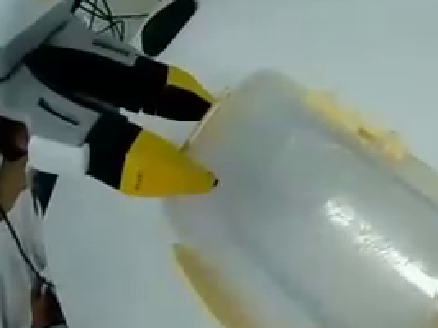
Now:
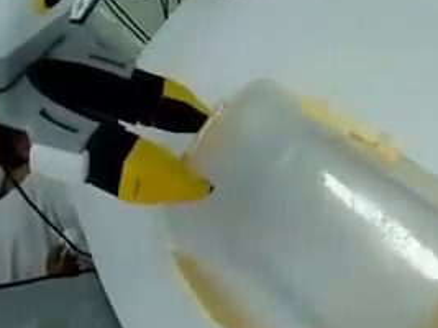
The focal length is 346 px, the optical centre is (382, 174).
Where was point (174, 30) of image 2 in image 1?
hidden
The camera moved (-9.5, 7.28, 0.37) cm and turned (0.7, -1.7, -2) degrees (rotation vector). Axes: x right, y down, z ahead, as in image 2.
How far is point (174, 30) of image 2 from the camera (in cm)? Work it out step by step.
Match in image 1: hidden, so can't triangulate
Depth by eye ≈ 41.4 cm
